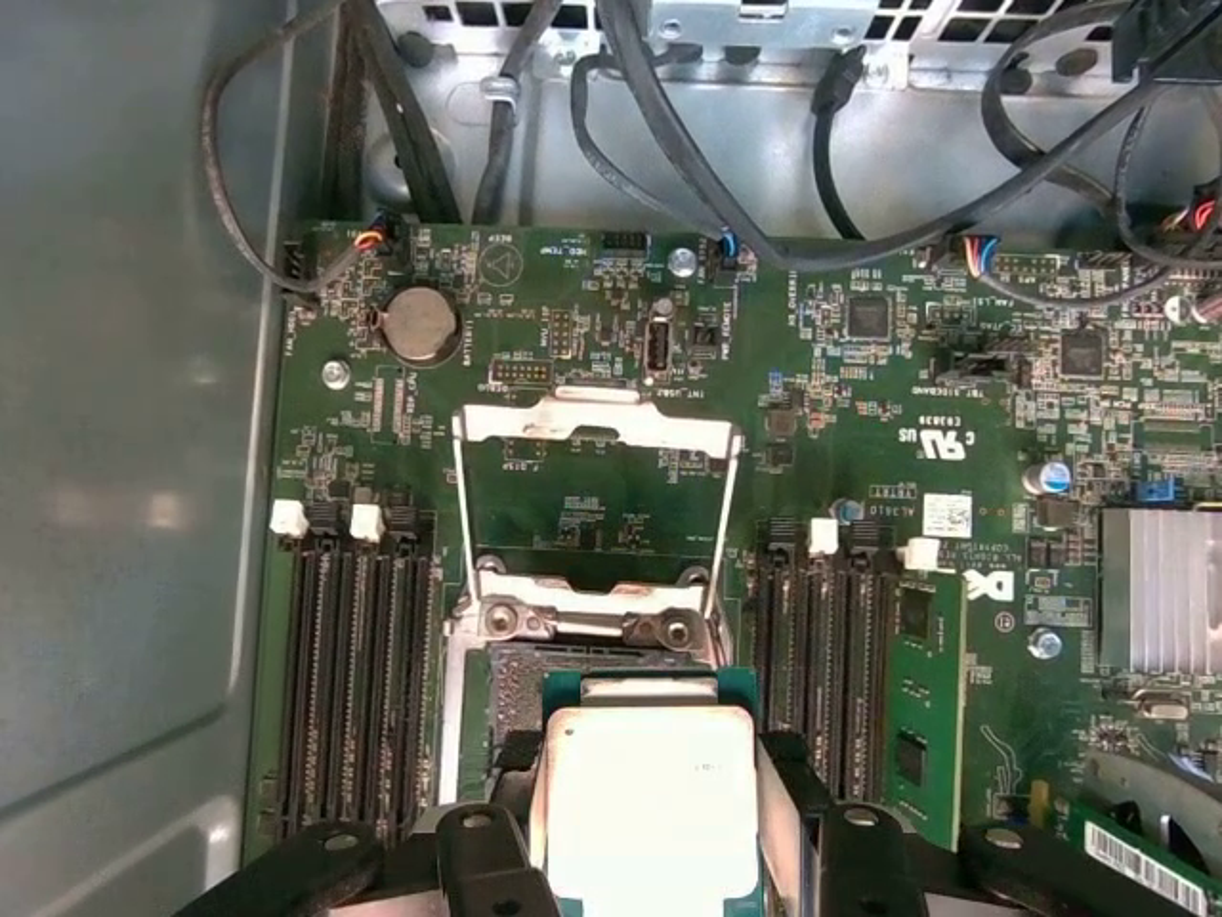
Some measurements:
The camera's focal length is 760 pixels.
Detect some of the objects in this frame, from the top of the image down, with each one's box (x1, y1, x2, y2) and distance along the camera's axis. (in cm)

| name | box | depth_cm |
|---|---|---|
| black cable | [472, 0, 563, 225] | 22.8 |
| black cable | [598, 0, 1167, 271] | 15.8 |
| black cable | [349, 0, 462, 224] | 22.4 |
| black cable | [811, 46, 867, 241] | 21.7 |
| black cable | [569, 46, 724, 239] | 18.0 |
| black cable | [1115, 90, 1222, 269] | 19.1 |
| green motherboard | [246, 227, 1222, 858] | 20.4 |
| black cable | [978, 269, 1172, 308] | 19.9 |
| metal CPU socket bracket | [437, 388, 745, 800] | 19.6 |
| silver heat sink | [1100, 510, 1222, 676] | 18.8 |
| black memory slot | [754, 518, 808, 730] | 20.0 |
| black memory slot | [304, 539, 344, 823] | 20.3 |
| black memory slot | [275, 543, 317, 841] | 20.1 |
| black memory slot | [323, 548, 361, 820] | 20.1 |
| black memory slot | [338, 552, 378, 820] | 20.2 |
| black memory slot | [361, 556, 393, 833] | 20.1 |
| black memory slot | [802, 558, 848, 795] | 19.8 |
| black memory slot | [842, 565, 895, 800] | 19.6 |

